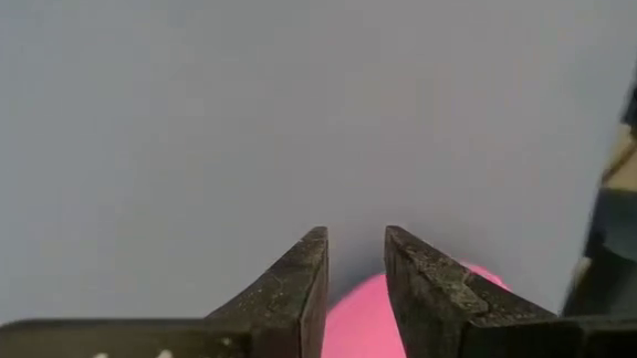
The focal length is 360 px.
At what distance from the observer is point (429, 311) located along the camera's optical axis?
7.2 centimetres

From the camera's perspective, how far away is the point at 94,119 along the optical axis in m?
0.18

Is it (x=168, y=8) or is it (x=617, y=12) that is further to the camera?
(x=617, y=12)

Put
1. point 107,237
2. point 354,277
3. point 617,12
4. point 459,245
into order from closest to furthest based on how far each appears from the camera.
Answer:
point 107,237 → point 354,277 → point 459,245 → point 617,12

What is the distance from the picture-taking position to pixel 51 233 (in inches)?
6.88

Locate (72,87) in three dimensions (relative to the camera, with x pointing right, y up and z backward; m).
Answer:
(-0.118, 0.044, -0.174)

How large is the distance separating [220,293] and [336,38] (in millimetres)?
161

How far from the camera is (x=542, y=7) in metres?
0.26

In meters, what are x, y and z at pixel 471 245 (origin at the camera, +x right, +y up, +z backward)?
(0.108, -0.047, -0.250)

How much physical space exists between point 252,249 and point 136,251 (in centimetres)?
5.9

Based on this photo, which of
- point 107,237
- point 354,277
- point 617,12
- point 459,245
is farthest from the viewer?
point 617,12

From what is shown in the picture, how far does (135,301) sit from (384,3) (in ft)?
0.72

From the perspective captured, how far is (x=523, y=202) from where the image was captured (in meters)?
0.26

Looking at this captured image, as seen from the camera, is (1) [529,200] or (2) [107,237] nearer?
(2) [107,237]

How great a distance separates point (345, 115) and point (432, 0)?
0.322 ft

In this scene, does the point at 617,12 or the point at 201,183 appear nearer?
the point at 201,183

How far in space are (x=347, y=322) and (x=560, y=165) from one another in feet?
0.67

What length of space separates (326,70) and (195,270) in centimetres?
13.5

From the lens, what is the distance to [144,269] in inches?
7.39

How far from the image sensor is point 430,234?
0.24 m

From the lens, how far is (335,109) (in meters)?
0.21

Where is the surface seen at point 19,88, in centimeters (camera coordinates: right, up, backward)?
(-13.8, 4.2, -16.8)

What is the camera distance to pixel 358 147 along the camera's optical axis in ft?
0.72
